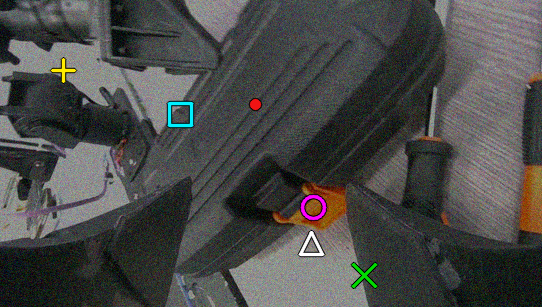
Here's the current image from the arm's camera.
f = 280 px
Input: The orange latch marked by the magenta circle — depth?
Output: 178 mm or so.
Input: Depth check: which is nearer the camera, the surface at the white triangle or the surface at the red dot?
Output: Pretty sure it's the surface at the red dot.
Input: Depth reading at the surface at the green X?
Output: 119 mm.
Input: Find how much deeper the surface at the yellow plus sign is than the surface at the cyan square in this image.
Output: Approximately 386 mm.
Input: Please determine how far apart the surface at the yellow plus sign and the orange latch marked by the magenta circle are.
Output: About 719 mm apart.
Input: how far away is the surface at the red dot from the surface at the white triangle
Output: Around 119 mm, point to point.
